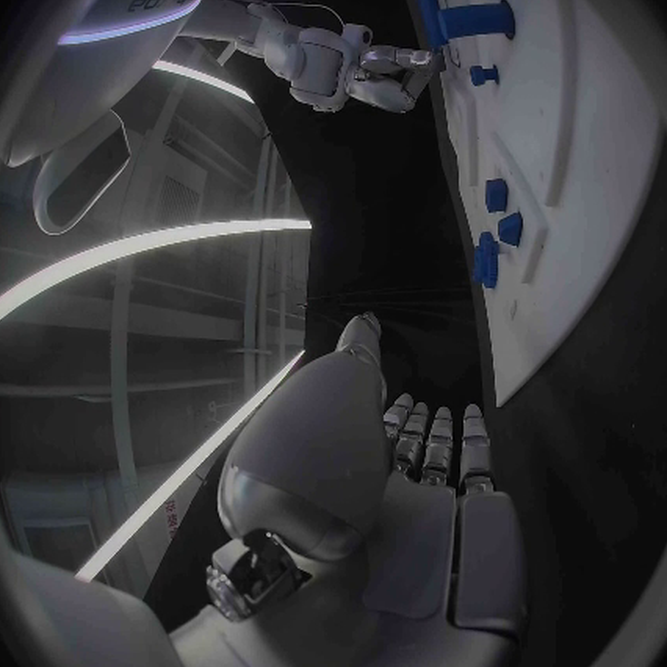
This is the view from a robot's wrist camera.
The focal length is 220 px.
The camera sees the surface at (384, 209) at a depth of 1.21m.
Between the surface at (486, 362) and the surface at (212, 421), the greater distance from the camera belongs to the surface at (212, 421).
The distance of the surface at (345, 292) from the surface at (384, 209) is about 0.52m.
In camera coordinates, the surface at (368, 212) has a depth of 1.28m.
